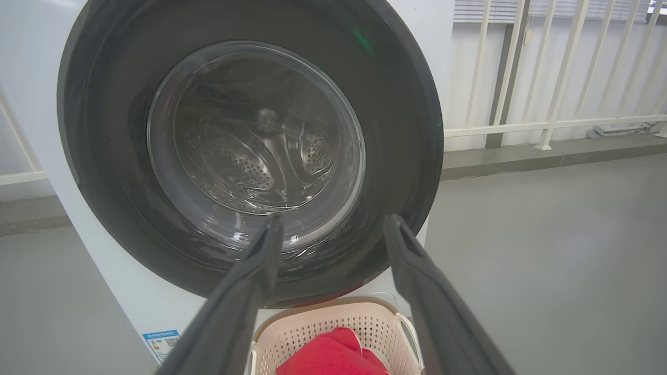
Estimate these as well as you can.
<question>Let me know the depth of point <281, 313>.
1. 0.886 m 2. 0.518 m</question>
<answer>2</answer>
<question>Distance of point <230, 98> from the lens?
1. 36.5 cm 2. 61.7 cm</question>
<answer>1</answer>
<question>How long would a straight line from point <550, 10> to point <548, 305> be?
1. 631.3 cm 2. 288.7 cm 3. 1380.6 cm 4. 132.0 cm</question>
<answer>4</answer>
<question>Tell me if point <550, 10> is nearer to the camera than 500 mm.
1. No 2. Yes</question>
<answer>1</answer>
